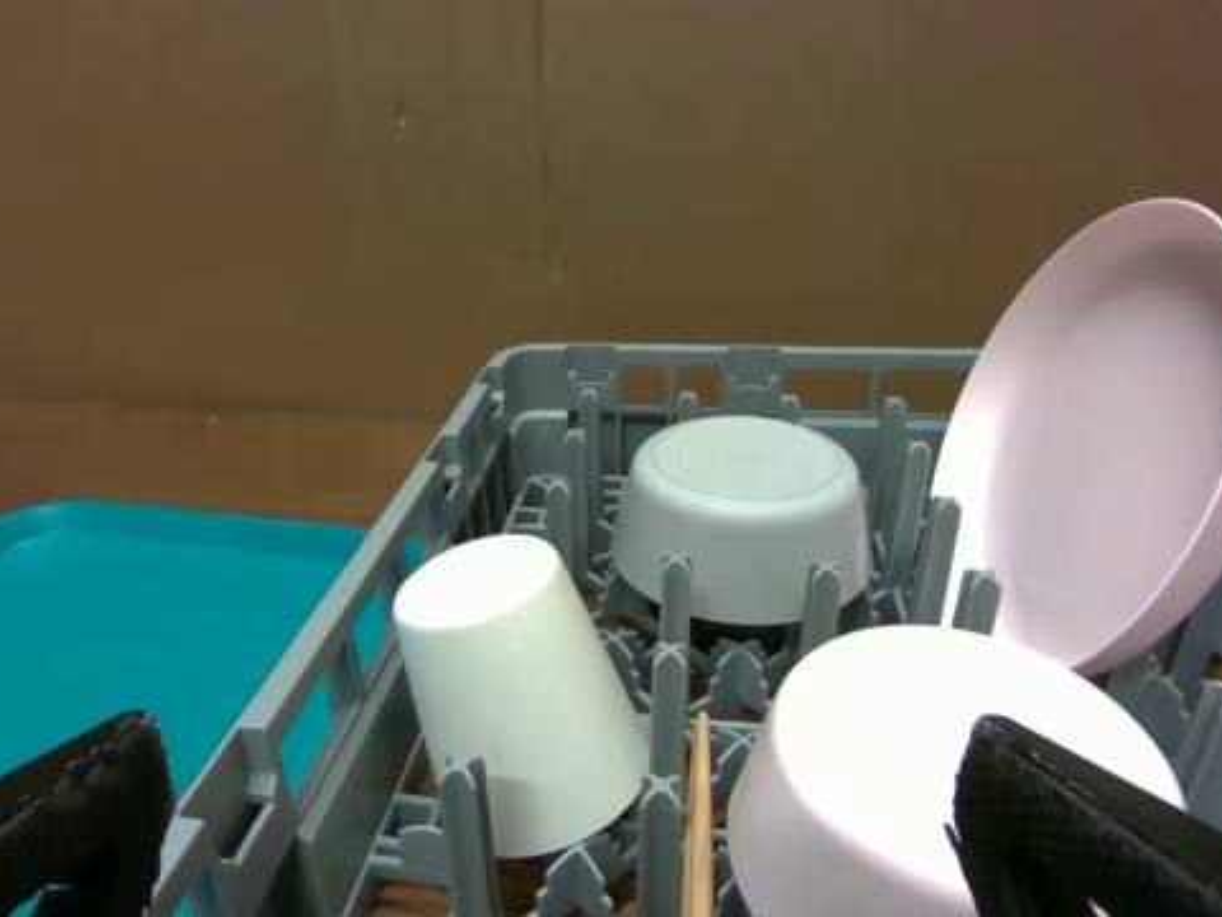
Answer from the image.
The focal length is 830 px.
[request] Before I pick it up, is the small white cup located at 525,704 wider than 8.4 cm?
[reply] nope
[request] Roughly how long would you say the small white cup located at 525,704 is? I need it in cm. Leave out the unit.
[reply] 9.9
